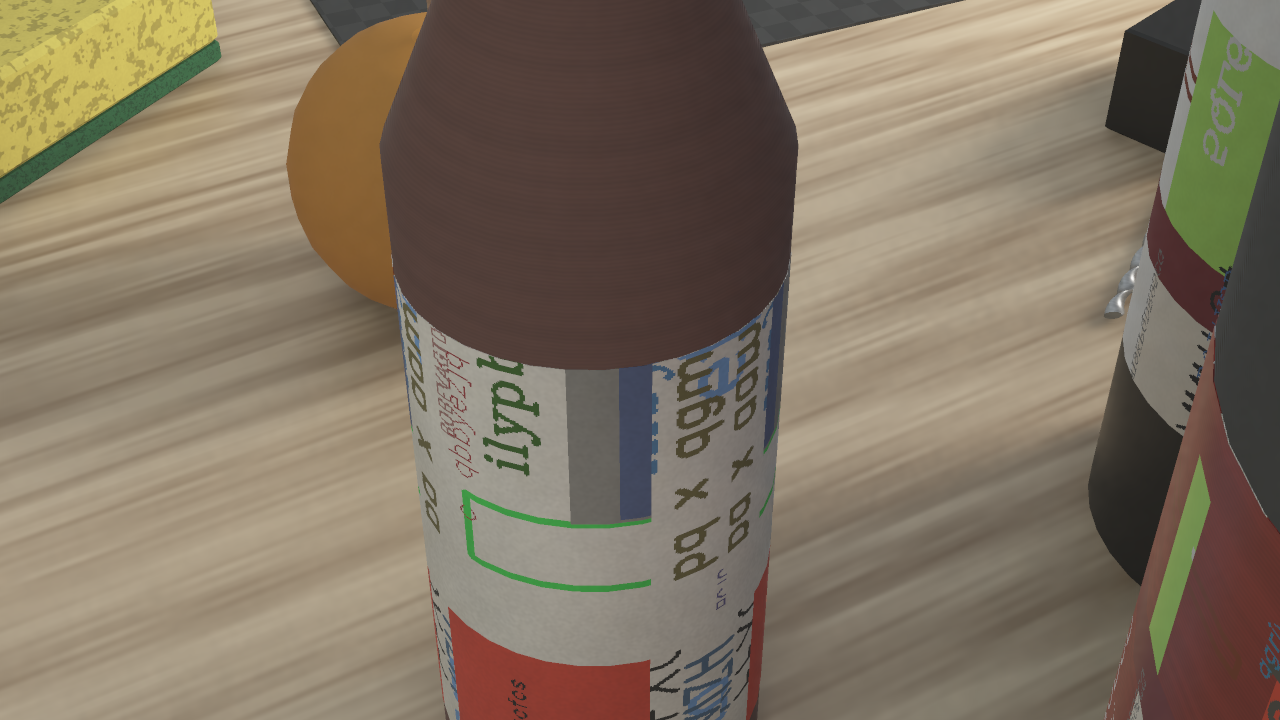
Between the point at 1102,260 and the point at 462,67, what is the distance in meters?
0.25

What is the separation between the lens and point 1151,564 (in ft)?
0.51

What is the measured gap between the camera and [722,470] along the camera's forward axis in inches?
9.17

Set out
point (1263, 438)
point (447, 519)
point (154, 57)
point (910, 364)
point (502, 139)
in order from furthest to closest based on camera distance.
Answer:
point (154, 57), point (910, 364), point (447, 519), point (502, 139), point (1263, 438)

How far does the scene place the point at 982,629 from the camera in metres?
0.32

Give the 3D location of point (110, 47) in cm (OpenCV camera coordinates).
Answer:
(-14.3, -8.4, 44.6)

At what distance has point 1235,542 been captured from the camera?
0.13 meters

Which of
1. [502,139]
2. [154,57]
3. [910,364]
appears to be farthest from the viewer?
[154,57]

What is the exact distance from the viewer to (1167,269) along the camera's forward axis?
11.60 inches

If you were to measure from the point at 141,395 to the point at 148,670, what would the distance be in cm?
8.2

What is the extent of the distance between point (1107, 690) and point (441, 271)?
16.4 centimetres

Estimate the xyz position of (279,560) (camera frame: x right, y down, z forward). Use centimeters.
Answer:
(-7.2, 4.0, 33.2)

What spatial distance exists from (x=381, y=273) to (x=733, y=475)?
149 mm

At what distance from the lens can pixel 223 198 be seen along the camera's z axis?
0.43 meters

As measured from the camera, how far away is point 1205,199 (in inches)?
10.96

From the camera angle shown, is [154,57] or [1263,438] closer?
[1263,438]

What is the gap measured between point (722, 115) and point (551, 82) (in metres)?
0.02

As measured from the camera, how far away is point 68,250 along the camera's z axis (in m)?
0.41

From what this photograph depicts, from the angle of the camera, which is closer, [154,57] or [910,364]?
[910,364]

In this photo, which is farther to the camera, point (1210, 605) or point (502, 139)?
point (502, 139)

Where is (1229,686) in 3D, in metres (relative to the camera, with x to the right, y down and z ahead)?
(0.047, 0.026, 0.132)

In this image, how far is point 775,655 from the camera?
12.34 inches

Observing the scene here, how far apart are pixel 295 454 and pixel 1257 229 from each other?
262 mm
